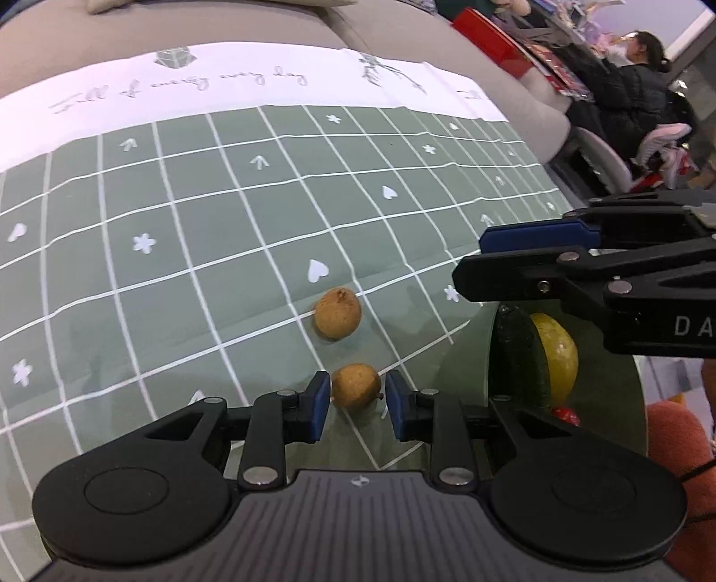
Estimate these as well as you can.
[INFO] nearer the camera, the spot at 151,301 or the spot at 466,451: the spot at 466,451
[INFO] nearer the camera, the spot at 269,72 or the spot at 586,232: the spot at 586,232
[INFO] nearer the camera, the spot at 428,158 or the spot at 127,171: the spot at 127,171
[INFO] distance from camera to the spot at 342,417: 17.7 centimeters
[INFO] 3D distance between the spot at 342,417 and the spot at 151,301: 12.4 centimeters
